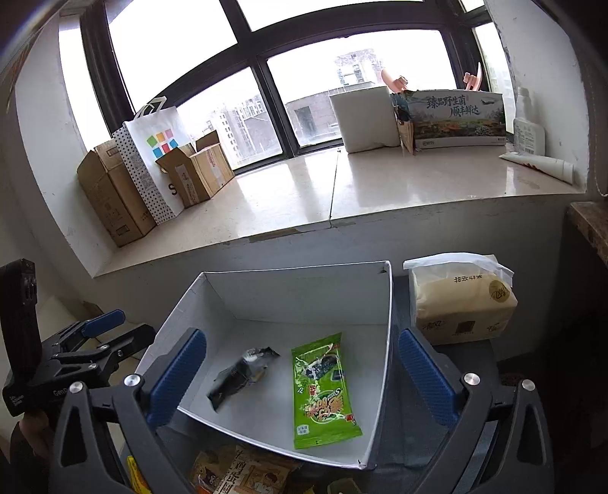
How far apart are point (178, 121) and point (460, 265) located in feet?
3.364

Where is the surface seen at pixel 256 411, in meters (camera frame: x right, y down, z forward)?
(-0.058, 0.199, 0.265)

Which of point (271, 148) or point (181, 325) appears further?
point (271, 148)

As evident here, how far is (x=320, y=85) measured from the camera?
64.3 centimetres

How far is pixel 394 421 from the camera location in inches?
8.07

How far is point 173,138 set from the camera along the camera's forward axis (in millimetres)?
718

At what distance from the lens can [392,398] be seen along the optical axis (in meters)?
0.229

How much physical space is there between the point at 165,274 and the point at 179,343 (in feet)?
1.606

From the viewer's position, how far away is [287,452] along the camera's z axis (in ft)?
0.413

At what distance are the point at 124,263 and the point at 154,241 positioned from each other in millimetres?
125

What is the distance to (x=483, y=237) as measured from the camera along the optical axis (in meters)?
0.290

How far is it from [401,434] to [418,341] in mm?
195

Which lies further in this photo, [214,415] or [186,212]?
[186,212]

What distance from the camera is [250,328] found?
39.1 centimetres

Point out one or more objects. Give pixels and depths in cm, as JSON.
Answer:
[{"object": "green seaweed packet", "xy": [323, 391], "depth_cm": 24.4}]

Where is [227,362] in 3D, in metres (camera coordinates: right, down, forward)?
(-0.117, 0.162, 0.346)

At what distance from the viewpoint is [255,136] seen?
808 mm

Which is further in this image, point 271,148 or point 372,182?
point 271,148
